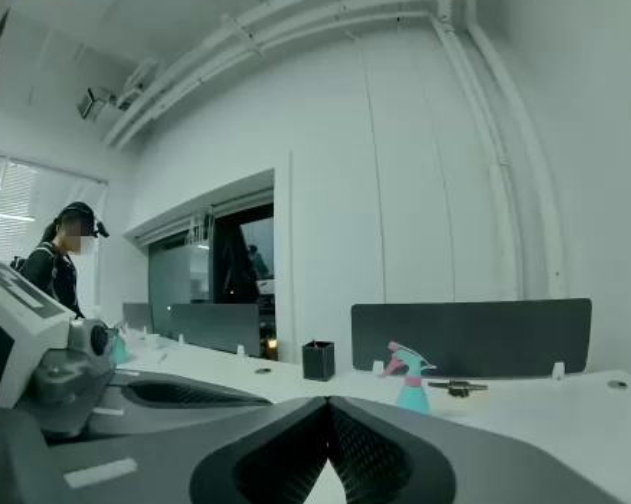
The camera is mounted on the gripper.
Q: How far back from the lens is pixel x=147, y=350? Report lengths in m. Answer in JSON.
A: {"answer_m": 0.941}
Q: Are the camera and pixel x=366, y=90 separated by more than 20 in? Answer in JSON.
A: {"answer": true}
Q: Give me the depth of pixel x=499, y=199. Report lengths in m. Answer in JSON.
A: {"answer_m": 0.687}
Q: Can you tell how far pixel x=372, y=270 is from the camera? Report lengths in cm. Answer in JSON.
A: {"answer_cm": 93.7}
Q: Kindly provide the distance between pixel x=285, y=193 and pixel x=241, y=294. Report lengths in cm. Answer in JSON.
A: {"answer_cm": 101.6}
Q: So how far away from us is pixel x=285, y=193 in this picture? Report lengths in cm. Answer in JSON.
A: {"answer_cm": 116.3}
